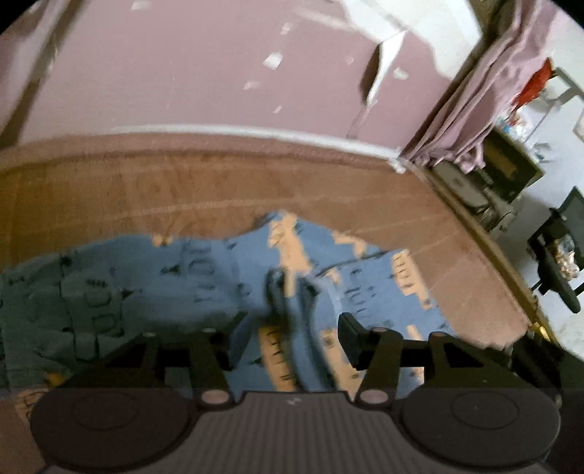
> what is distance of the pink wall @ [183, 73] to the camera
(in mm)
258 millimeters
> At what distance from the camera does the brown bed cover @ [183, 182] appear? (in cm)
24.5 centimeters
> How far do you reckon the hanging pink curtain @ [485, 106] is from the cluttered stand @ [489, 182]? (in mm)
273 millimeters
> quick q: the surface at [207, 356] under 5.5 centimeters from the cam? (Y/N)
N
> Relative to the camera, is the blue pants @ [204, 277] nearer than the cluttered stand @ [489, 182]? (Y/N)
Y
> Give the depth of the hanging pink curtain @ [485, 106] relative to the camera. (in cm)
56.9 centimeters
